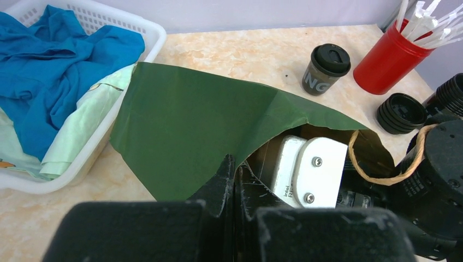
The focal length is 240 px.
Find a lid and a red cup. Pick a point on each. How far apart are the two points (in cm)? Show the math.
Lid: at (330, 57), depth ~ 49.8 cm
Red cup: at (394, 55), depth ~ 53.2 cm
Gap in the image plane ~ 16.1 cm
Depth gap = 53.2 - 49.8 = 3.4 cm
Straight-line distance = sqrt(gap in the image plane**2 + depth gap**2) = sqrt(16.1**2 + 3.4**2) = 16.5 cm
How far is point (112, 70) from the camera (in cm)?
41.0
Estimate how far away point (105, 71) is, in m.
0.409
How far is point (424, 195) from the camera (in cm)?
13.5
